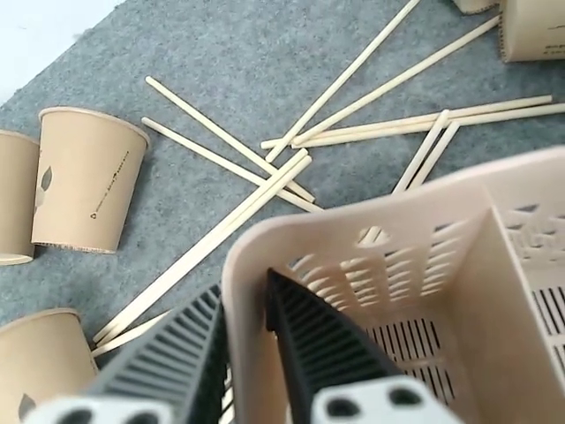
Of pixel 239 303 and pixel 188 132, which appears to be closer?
pixel 239 303

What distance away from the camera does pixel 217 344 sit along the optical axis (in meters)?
0.100

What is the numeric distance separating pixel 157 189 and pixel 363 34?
15.6cm

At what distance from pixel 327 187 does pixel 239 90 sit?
0.084 m

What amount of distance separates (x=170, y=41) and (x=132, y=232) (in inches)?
5.05

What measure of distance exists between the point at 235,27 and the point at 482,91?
15.2cm

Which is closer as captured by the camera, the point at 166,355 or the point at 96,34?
the point at 166,355

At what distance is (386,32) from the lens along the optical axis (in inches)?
9.25

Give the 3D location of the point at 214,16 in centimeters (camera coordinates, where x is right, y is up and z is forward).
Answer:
(-3.9, 12.5, 26.3)

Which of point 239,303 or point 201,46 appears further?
point 201,46

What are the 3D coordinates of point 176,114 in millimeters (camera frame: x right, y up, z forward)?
(-64, 61, 263)

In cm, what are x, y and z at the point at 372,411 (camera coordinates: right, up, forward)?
(1.6, -3.4, 6.7)

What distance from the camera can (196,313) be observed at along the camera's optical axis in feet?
0.342

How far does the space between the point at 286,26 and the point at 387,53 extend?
6.5cm

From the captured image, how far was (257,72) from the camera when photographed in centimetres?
25.0

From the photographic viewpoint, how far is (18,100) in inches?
11.61

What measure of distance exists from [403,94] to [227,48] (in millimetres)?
113

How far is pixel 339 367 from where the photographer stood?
8.3cm

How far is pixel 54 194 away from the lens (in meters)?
0.212

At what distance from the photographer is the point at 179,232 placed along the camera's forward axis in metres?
0.241

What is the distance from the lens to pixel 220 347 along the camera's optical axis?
0.102 m
